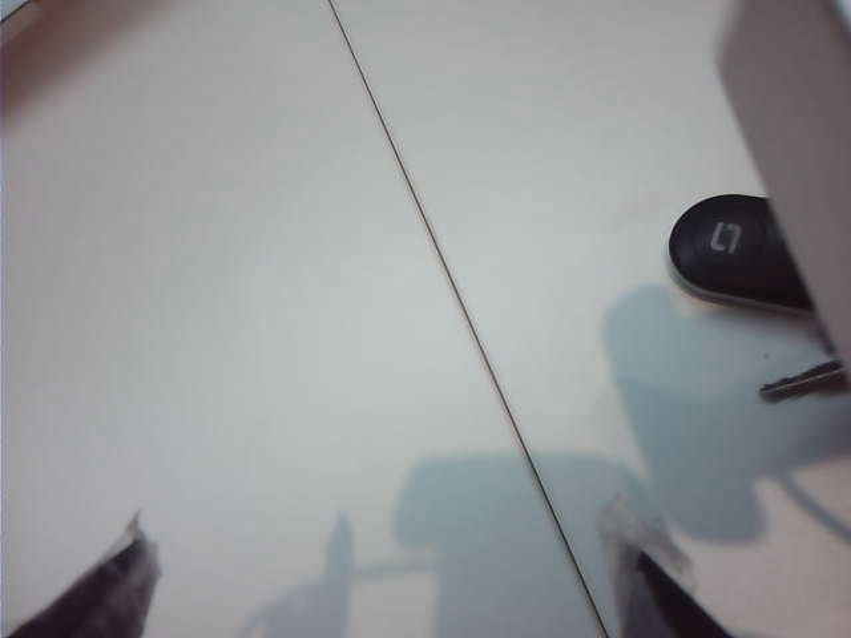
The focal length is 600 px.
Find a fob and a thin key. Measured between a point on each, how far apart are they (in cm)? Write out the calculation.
Fob: pixel (728, 251), depth ≈ 18.9 cm
Thin key: pixel (826, 378), depth ≈ 18.0 cm
Offset across the image ≈ 4.6 cm
Depth offset = 18.9 - 18.0 = 0.9 cm
Distance = √(offset across the image² + depth offset²) = √(4.6² + 0.9²) = 4.7 cm
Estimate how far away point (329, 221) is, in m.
0.277
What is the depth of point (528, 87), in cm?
26.0
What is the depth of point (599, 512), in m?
0.191
